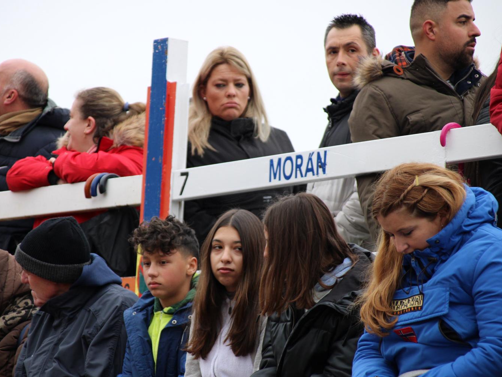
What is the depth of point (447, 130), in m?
7.613
